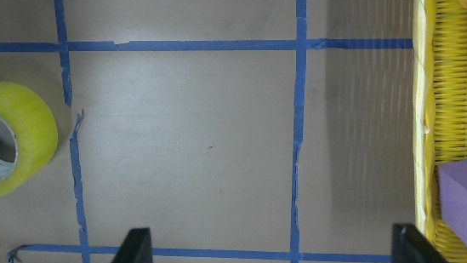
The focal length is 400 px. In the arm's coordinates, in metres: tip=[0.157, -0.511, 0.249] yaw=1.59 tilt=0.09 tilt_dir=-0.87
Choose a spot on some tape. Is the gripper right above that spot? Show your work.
Tape: at (10, 102)
Spot straight below the gripper: (269, 110)
Error right in the image ≈ -0.254 m
Error up in the image ≈ 0.018 m
Image right, in the arm's axes = (cos(yaw), sin(yaw)) = (cos(1.59), sin(1.59)) = (-0.019, 1.000)
Image up, in the arm's axes = (-sin(yaw), cos(yaw)) = (-1.000, -0.019)
Move = error right × image right + error up × image up = -0.254 × (-0.019, 1.000) + 0.018 × (-1.000, -0.019) = (-0.013, -0.254) m
Goal = tip + move = (0.157, -0.511) + (-0.013, -0.254) = (0.144, -0.765) m
Length of the move = √((-0.013)² + (-0.254)²) = 0.254 m
Lined up (within 0.02 m)? 0.254 ≥ 0.02, so no
